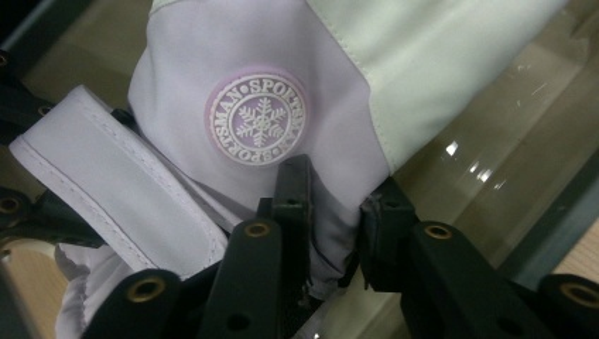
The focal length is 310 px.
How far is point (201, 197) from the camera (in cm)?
8.7
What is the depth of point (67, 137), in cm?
8.1
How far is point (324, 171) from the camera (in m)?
0.087
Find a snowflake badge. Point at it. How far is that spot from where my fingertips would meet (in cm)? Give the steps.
Where the fingertips would meet: pixel (323, 187), depth ≈ 11.2 cm
Snowflake badge: pixel (260, 126), depth ≈ 8.5 cm
Forward = object depth - fingertip depth = 8.5 - 11.2 = -2.7 cm
Right of the fingertips ≈ -1.9 cm
Down from the fingertips ≈ -1.8 cm
Distance = √(forward² + right² + down²) = √((-2.7)² + (-1.9)² + (-1.8)²) = 3.8 cm
